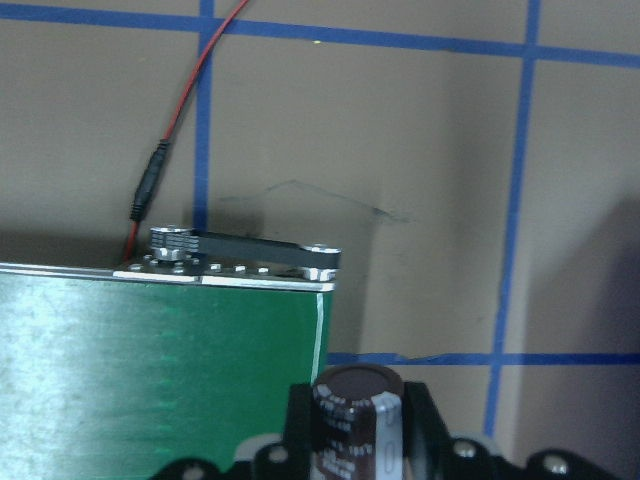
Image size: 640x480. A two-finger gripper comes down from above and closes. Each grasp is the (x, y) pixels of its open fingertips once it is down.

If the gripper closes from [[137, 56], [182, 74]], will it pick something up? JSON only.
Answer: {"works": false, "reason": "misses"}

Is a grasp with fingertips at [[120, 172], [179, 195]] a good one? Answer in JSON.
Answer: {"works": true}

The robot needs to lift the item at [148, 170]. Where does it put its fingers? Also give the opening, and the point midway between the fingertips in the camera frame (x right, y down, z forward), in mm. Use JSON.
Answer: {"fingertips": [[126, 176], [172, 194]], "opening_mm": 32, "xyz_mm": [-122, -36, 320]}

